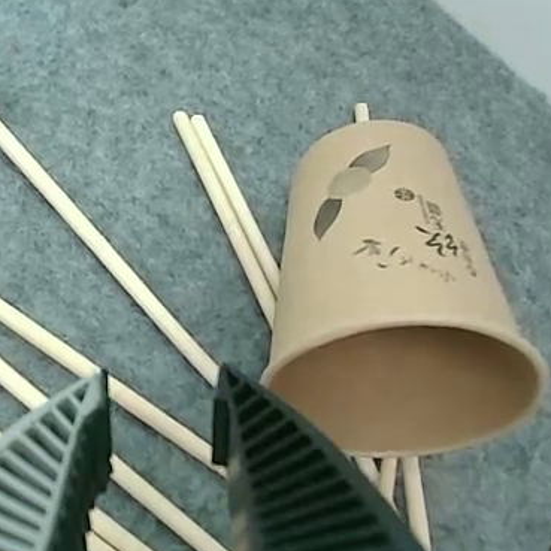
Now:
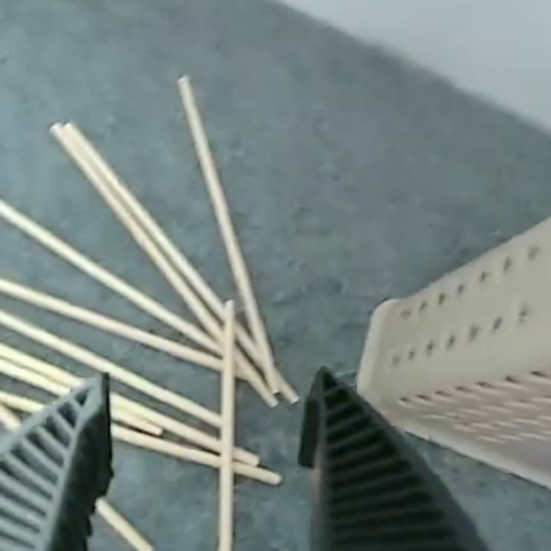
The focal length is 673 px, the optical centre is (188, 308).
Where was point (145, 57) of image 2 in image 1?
[314, 57]
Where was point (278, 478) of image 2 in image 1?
out of view
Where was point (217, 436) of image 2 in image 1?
out of view
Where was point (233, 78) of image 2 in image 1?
[422, 121]
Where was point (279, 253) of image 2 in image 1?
hidden
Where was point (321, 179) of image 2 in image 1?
[516, 293]
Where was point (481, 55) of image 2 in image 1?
out of view
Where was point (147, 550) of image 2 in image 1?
out of view
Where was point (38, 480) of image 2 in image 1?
on the gripper
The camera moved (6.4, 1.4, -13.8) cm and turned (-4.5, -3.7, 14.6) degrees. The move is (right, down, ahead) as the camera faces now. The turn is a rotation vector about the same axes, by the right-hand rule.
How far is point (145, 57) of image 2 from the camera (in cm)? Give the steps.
Match in image 1: (314, 57)
Lens distortion: small
With the camera's turn undone = (314, 57) rotated by (4.5, 3.7, -14.6) degrees = (287, -39)
Shift in x = 287 - 145 = 142 px
Pixels from centre = 287 - 188 = 99 px
Depth = (focal length * move right - pixels from centre * move ahead) / shift = (673 * 6.4 - 99 * (-13.8)) / 142 = (4307.2 - (-1366.2)) / 142 = 5673.4 / 142 = 40.0 cm
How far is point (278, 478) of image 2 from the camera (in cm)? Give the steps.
Match in image 1: out of view, so can't triangulate
Estimated depth ≈ 34.0 cm
